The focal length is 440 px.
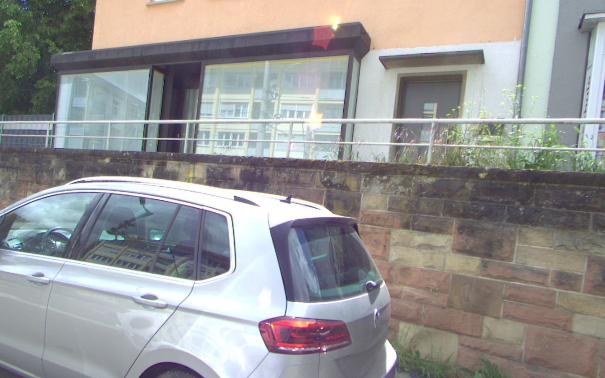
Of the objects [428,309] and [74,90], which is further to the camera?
[74,90]

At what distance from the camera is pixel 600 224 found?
3.60 m

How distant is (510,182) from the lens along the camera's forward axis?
394 centimetres

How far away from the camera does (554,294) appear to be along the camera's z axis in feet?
12.1

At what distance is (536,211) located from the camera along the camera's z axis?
151 inches

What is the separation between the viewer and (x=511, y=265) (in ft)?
12.6

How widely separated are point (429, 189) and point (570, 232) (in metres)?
1.14

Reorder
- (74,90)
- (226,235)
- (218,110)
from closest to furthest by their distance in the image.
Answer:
(226,235), (218,110), (74,90)

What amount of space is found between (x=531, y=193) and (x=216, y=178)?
10.9ft

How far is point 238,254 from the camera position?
2260 mm

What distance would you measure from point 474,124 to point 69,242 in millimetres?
3562

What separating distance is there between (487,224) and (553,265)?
22.8 inches

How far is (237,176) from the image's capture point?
523cm

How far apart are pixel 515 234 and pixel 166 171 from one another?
13.4 feet

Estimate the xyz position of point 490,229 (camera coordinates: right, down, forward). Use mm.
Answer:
(1611, 344, 3920)

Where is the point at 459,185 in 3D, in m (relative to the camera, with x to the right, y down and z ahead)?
(1.40, -0.02, 4.10)

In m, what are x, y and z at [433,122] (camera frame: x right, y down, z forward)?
(1.24, -0.61, 4.38)

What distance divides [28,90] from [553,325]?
15641 mm

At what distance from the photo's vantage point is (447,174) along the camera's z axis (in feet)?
13.5

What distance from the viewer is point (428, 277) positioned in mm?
4102

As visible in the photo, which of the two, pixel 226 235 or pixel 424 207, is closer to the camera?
pixel 226 235

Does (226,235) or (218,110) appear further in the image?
(218,110)

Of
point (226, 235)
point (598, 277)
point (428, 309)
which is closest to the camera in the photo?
point (226, 235)
